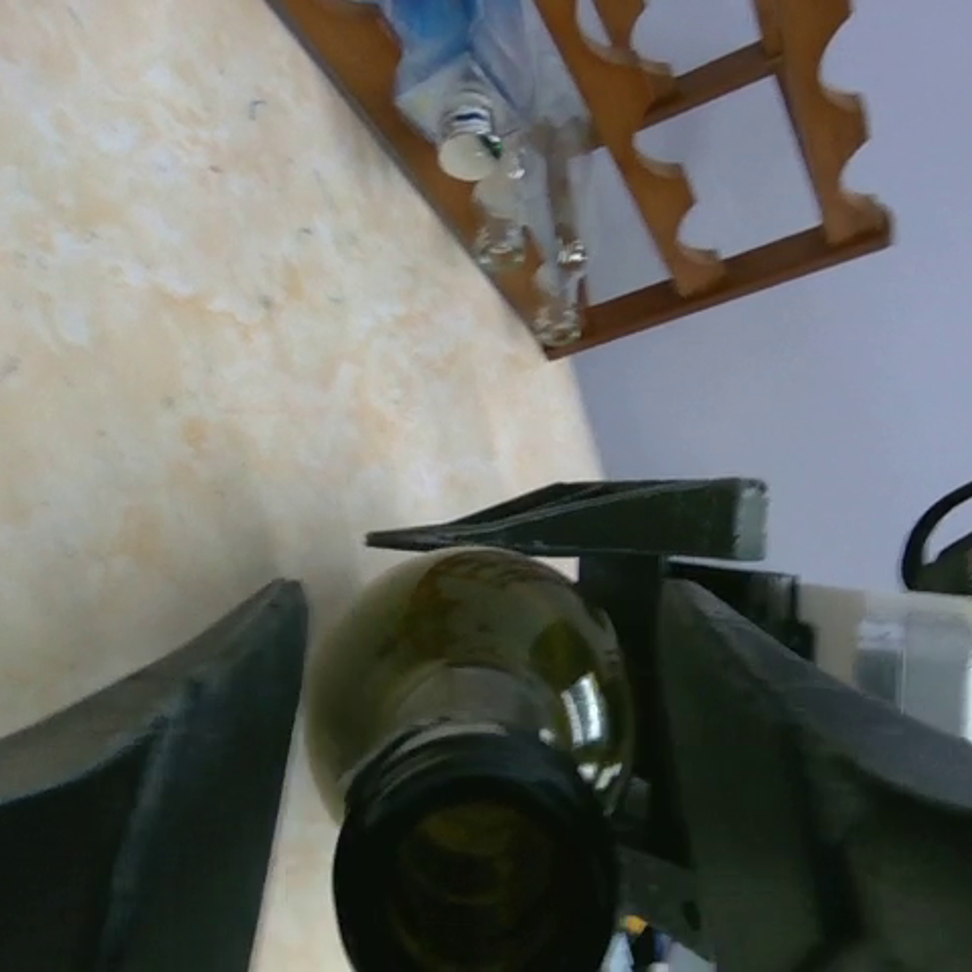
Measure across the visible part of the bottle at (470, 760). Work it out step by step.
True size ≈ 6.7 cm
Opposite edges: (310, 760), (628, 760)
Apparent size = 628 - 310 = 318 px
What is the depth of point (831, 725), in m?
0.085
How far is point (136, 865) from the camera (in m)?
0.078
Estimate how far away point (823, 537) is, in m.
0.791
